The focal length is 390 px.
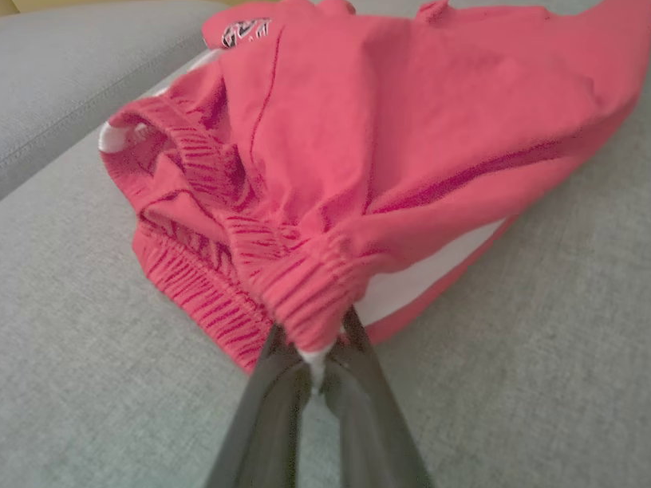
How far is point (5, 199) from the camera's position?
0.255 m

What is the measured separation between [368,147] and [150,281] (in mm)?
100

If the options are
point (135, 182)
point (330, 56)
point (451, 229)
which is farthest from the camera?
point (135, 182)

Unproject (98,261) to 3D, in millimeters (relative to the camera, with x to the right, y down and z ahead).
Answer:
(-102, 8, 170)

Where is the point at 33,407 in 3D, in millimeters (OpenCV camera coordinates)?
(-100, 56, 125)

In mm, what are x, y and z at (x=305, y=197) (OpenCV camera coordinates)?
(-7, -16, 136)

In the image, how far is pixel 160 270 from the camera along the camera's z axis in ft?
0.479

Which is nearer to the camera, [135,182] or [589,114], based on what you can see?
[589,114]

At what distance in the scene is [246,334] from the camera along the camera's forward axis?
11.9 cm

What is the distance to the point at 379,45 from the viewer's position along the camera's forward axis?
0.469 feet

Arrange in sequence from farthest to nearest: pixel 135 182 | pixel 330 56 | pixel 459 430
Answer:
1. pixel 135 182
2. pixel 330 56
3. pixel 459 430

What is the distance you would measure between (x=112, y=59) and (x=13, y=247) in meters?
0.415

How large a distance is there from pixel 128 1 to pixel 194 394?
2.904ft

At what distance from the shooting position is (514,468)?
3.70 inches

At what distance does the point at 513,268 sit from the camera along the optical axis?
5.17 inches

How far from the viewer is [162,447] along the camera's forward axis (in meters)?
0.109

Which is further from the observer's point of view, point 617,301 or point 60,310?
point 60,310

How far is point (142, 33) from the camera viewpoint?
1.816ft

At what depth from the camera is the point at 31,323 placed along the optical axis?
15.3 cm

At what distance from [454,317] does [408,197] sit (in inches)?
1.63

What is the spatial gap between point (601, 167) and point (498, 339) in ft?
0.302

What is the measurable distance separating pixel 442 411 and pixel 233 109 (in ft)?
0.460

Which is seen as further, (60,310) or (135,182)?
(135,182)
